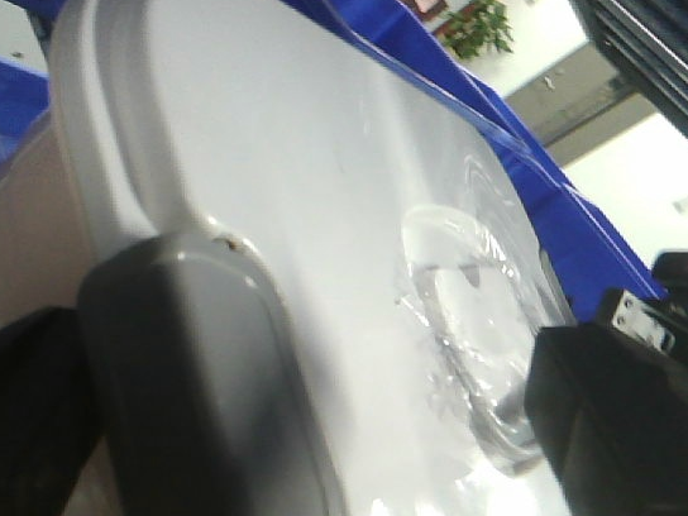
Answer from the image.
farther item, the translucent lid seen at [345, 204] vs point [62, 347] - The translucent lid seen at [345, 204].
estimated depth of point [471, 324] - 20.0 cm.
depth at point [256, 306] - 11.0 cm.
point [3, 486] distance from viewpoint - 7.2 cm.
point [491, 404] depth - 18.7 cm.
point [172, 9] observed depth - 12.7 cm.
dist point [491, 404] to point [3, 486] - 14.2 cm.
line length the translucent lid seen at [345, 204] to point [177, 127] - 6.2 cm.
